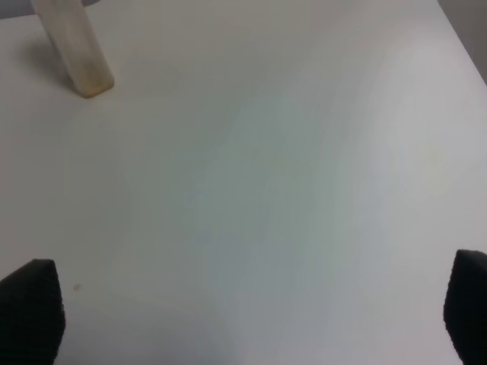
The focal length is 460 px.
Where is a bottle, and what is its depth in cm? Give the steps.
Pixel: (72, 46)
Opposite edges: (56, 51), (94, 32)
Span in the image = √((94 - 56)² + (51 - 32)²) = 42 px
Real span ≈ 4.2 cm
Distance from the camera = focal length × real span / span in the image = 460 × 4.2 / 42 = 46.0 cm
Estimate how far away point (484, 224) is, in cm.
37.8
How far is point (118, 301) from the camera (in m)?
0.358
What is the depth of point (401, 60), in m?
0.511
